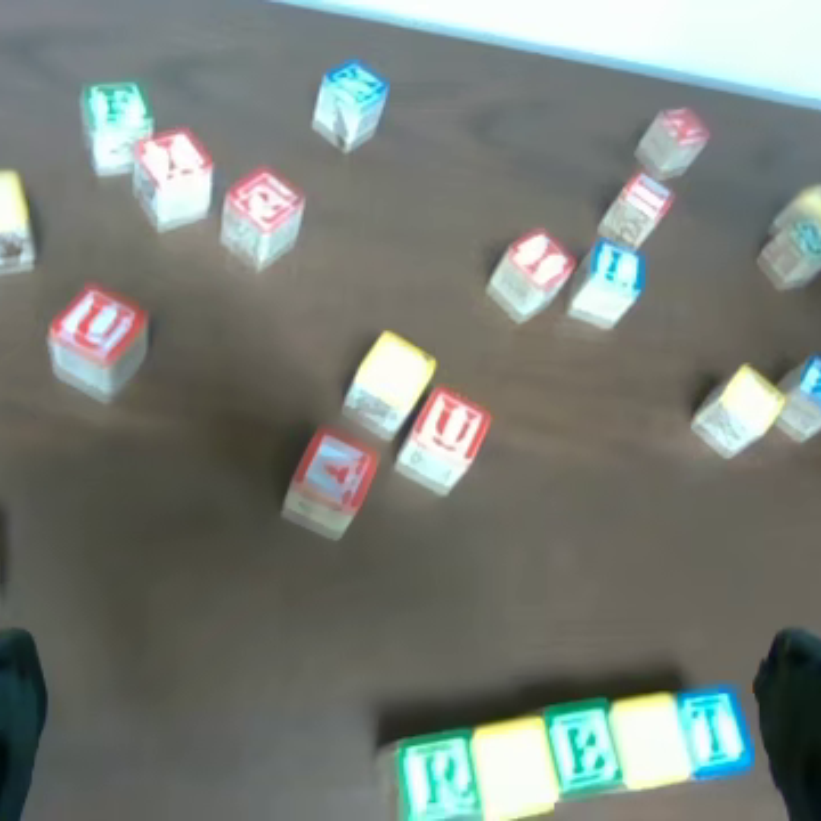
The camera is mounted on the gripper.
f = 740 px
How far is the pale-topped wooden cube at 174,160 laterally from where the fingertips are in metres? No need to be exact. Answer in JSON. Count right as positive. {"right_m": -0.11}
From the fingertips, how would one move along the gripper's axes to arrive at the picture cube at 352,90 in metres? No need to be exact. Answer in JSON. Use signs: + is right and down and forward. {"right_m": -0.03, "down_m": -0.05, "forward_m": 0.40}
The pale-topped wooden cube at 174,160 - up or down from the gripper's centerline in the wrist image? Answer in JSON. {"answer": "up"}
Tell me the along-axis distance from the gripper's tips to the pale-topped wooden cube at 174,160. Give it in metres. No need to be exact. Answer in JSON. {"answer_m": 0.32}
